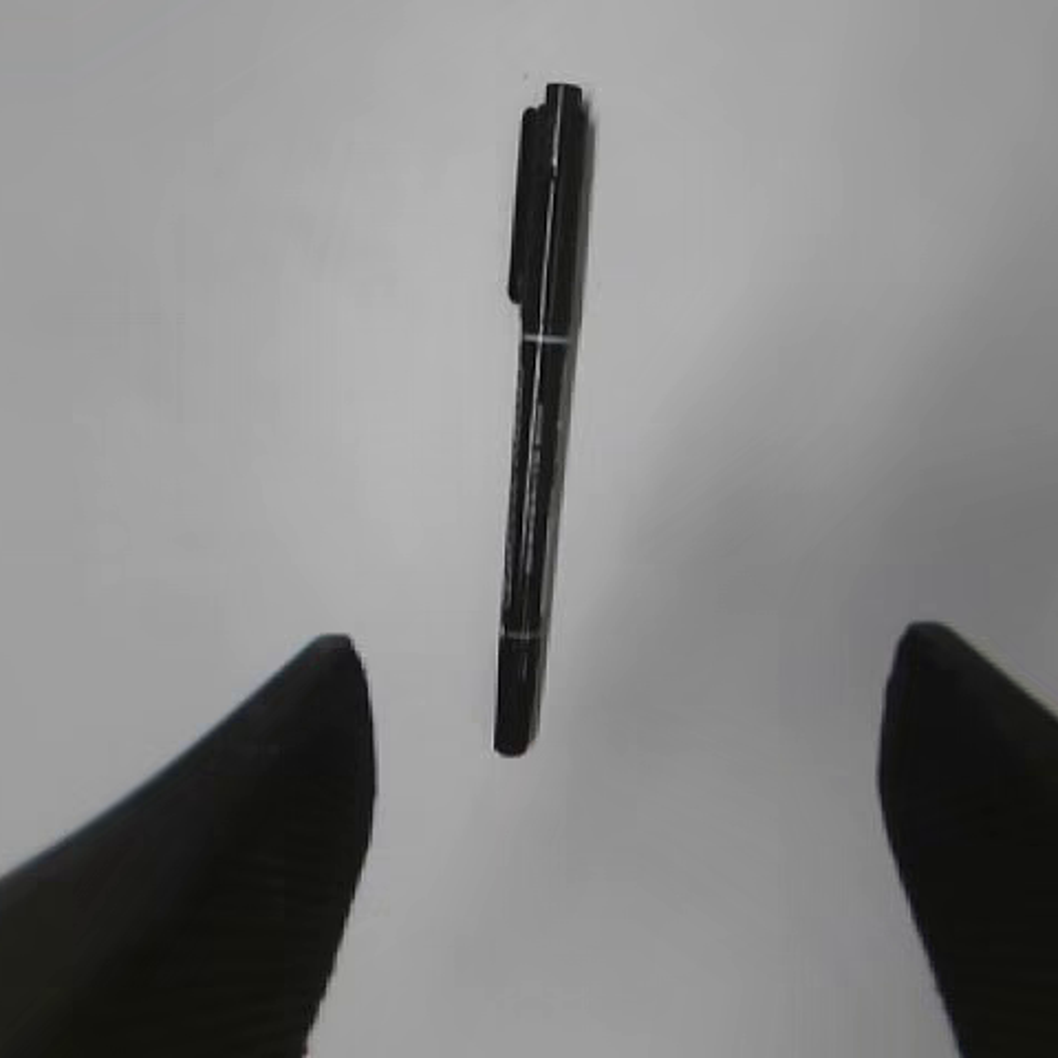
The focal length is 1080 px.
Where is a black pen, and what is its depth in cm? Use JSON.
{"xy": [556, 126], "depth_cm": 20.7}
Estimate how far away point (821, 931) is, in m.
0.241
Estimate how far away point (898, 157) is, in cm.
21.5
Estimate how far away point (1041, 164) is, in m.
0.214
